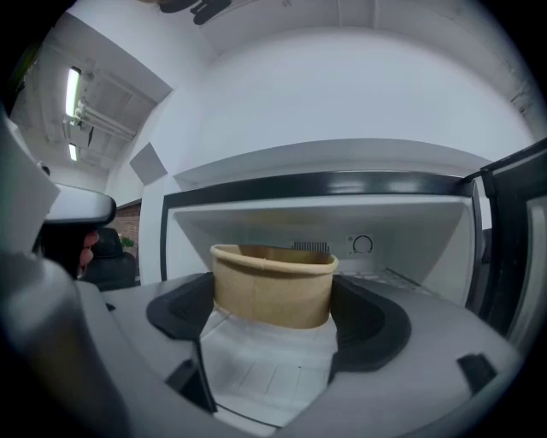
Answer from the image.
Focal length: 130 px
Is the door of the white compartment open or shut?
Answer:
Open
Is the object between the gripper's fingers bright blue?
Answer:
No, it is tan.
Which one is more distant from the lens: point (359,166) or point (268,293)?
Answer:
point (359,166)
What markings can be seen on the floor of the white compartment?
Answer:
It has thin straight lines running across its white surface.
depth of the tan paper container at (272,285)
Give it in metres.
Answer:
0.063m
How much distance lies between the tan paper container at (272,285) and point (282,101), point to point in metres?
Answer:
0.640m
